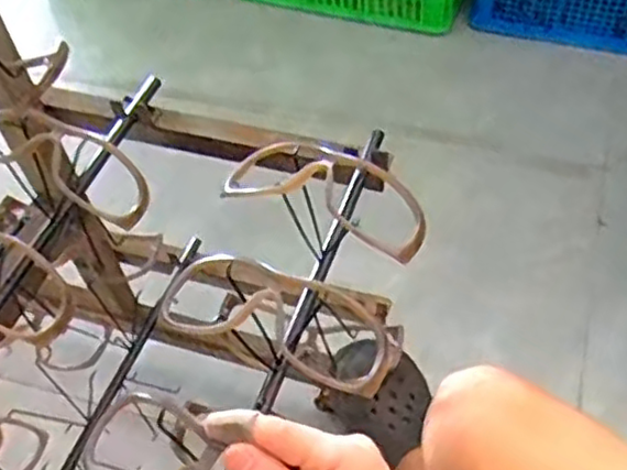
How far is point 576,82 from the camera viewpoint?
60.03 inches

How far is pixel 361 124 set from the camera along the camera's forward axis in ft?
4.627

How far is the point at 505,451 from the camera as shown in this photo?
423 mm

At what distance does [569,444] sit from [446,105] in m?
1.100

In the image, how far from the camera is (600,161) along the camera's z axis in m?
1.324

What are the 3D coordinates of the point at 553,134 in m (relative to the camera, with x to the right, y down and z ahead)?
(0.455, -0.189, 1.417)

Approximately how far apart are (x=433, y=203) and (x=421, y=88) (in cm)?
32.1

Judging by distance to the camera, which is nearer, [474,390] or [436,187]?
[474,390]

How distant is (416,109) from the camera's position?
1.430 meters

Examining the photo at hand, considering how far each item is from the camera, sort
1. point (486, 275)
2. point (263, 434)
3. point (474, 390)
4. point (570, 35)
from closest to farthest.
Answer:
point (263, 434), point (474, 390), point (486, 275), point (570, 35)

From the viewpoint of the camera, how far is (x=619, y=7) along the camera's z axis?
174.2 cm

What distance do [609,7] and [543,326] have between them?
96.1 cm

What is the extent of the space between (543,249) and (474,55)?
0.547 metres

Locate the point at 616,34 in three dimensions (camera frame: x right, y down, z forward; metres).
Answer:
(0.731, -0.482, 1.814)

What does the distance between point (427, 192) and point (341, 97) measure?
27.6 centimetres

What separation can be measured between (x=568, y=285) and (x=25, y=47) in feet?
4.706

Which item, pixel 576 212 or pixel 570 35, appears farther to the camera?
pixel 570 35

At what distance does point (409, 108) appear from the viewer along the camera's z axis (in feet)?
4.682

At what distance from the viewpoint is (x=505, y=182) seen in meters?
1.316

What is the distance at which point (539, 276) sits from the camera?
47.32 inches

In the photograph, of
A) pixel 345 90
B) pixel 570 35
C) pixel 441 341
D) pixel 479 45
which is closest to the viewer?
pixel 441 341

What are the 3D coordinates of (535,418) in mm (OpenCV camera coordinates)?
(131, 108, 435)

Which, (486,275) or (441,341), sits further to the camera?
(486,275)
